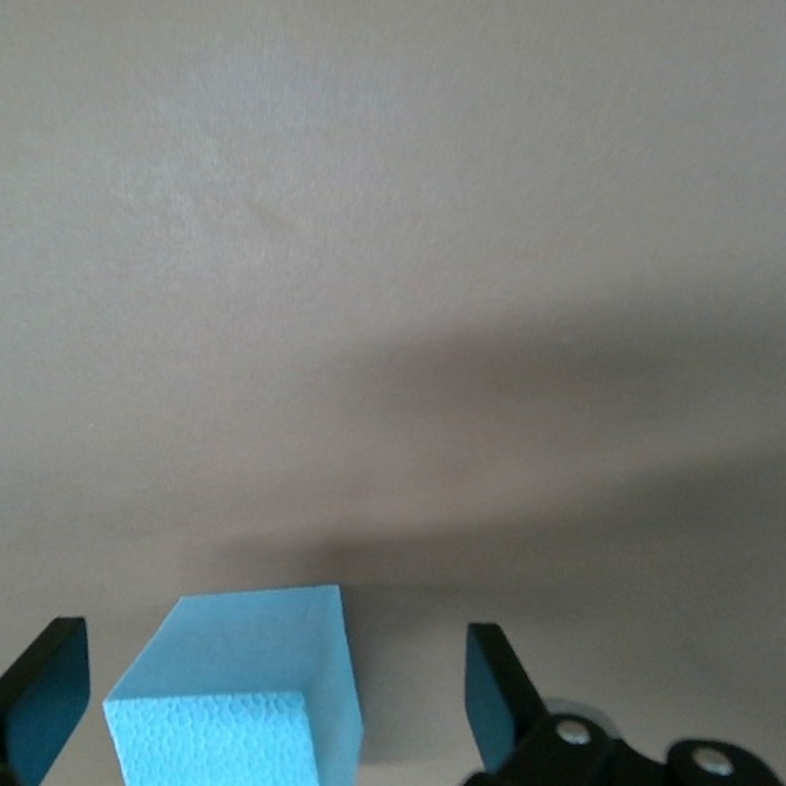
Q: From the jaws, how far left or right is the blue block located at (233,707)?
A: left: 0.012 metres
